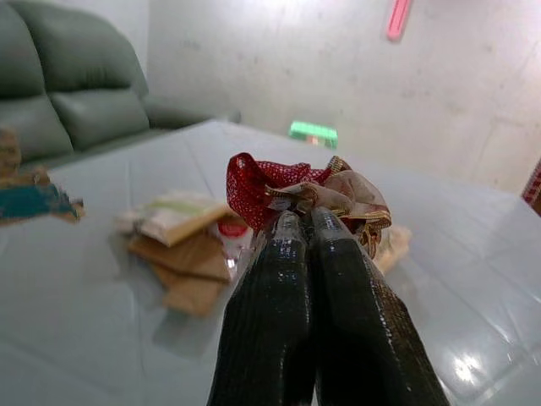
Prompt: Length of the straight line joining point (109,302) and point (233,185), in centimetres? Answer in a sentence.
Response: From point (109,302) to point (233,185) it is 20 centimetres.

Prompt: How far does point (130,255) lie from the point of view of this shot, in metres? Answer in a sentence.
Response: The depth of point (130,255) is 0.33 metres.

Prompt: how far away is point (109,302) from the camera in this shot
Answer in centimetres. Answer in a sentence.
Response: Relative to the camera, point (109,302) sits at a depth of 27 centimetres.

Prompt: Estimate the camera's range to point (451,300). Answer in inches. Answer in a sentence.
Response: Point (451,300) has a depth from the camera of 14 inches.

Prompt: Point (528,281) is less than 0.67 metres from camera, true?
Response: Yes.

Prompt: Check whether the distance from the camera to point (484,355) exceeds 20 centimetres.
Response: Yes.

